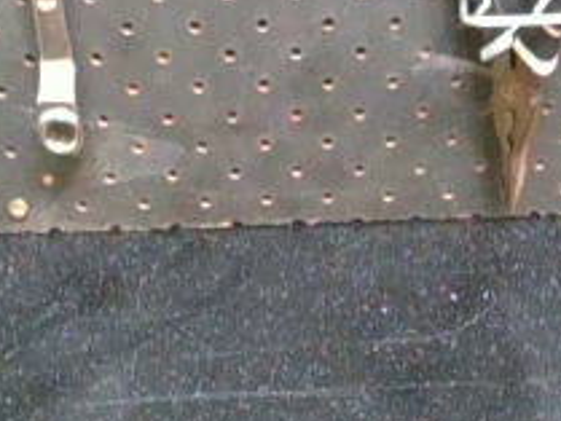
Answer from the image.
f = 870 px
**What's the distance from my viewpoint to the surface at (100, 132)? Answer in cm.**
That's 35.4 centimetres.

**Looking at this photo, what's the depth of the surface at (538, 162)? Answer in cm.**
Depth: 36.8 centimetres.

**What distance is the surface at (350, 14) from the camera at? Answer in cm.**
Close to 33.1 centimetres.

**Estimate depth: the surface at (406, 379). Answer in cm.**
Roughly 30.9 centimetres.

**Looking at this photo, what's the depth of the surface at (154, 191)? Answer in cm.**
36.9 centimetres or so.

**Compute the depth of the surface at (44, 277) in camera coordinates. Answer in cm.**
It's about 35.4 centimetres away.

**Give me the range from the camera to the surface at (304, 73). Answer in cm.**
I'd say 34.3 centimetres.

